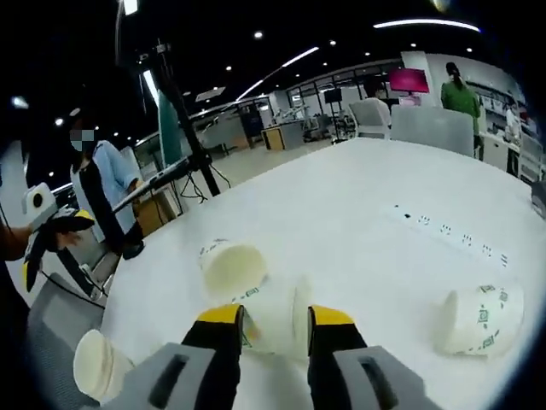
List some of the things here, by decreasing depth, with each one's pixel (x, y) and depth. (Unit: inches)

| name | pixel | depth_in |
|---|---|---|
| computer monitor | [333, 96] | 132.0 |
| wooden cabinet | [154, 212] | 62.2 |
| gray office chair | [369, 118] | 58.7 |

